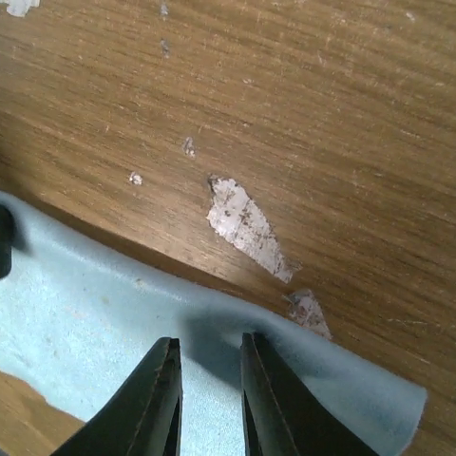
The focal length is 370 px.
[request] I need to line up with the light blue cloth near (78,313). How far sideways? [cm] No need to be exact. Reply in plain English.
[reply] Roughly 4 centimeters to the left.
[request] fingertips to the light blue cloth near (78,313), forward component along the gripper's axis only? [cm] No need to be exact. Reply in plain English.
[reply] 2 centimeters ahead.
